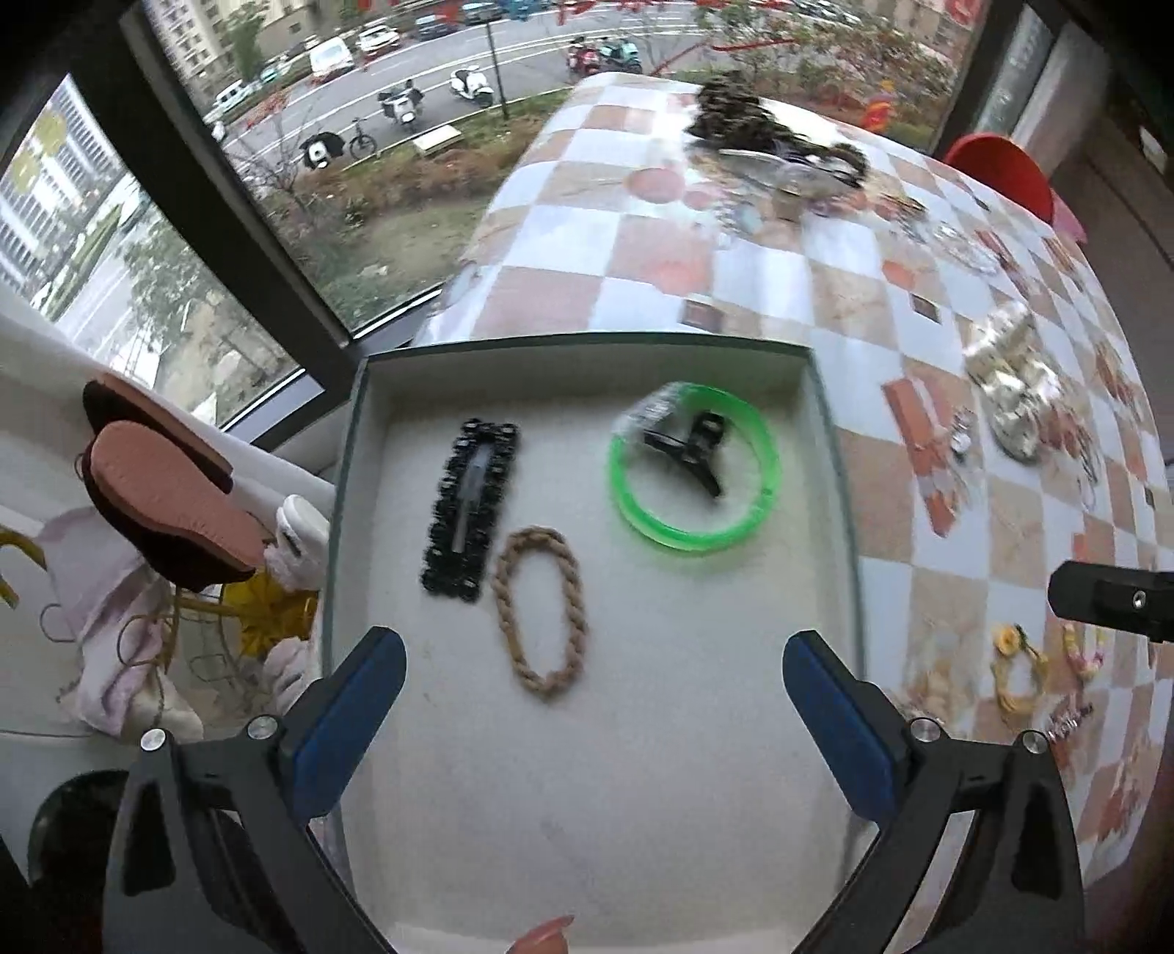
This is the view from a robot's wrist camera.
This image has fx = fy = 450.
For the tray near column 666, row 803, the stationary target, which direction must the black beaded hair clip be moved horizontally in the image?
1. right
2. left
1. right
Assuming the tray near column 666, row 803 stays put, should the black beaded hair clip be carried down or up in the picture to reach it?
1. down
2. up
1. down
